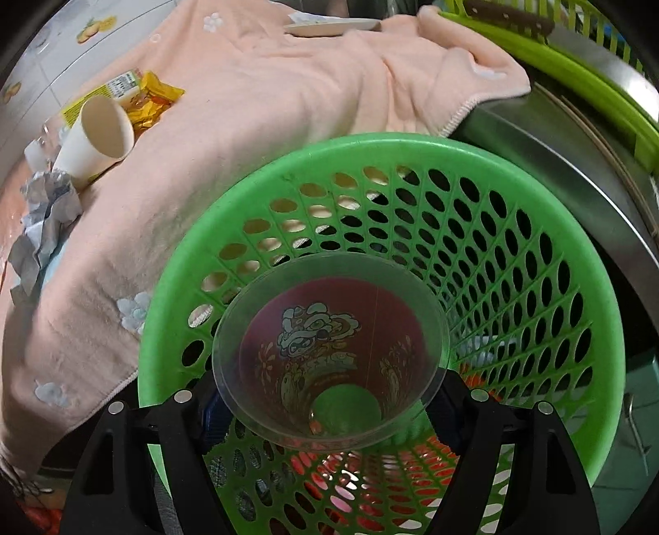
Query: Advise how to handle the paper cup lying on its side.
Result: Grip it lightly by its side so that the thin wall doesn't get crushed.
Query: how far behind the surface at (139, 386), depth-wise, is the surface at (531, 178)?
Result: 0.021 m
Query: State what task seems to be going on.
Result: The gripper seems to be placing a clear plastic container into the basket or lifting it out.
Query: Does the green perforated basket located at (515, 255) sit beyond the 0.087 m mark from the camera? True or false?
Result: true
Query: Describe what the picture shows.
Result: A black gripper holds a translucent container with a cartoon design over a green perforated basket, beside a peach flowered towel with a paper cup and crumpled wrappers on it.
